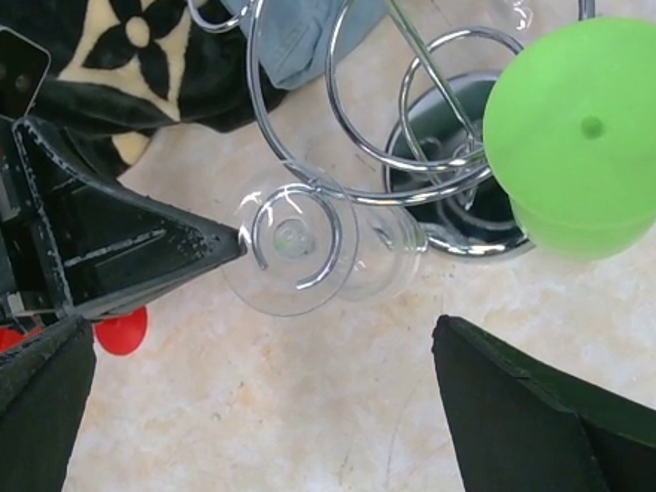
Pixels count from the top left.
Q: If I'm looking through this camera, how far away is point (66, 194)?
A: 26.7 centimetres
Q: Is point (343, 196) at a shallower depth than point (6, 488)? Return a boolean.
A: false
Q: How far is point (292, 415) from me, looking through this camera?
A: 51.4 centimetres
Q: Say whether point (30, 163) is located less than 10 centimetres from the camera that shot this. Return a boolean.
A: false
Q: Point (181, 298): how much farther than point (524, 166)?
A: 35.0 centimetres
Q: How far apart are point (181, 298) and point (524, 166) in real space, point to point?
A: 42.1 centimetres
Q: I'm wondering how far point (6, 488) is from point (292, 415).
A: 43.4 centimetres
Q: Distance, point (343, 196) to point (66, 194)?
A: 13.1 centimetres
